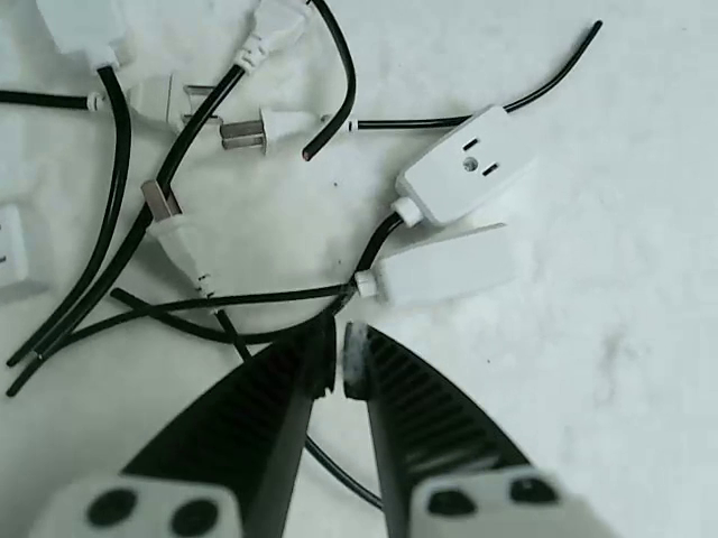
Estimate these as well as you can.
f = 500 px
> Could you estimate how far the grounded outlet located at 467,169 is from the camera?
19.6 cm.
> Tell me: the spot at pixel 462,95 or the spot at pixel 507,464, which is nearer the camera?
The spot at pixel 507,464.
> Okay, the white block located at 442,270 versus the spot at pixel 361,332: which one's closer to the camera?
The spot at pixel 361,332.
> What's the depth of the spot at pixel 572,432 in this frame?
19.5 cm.
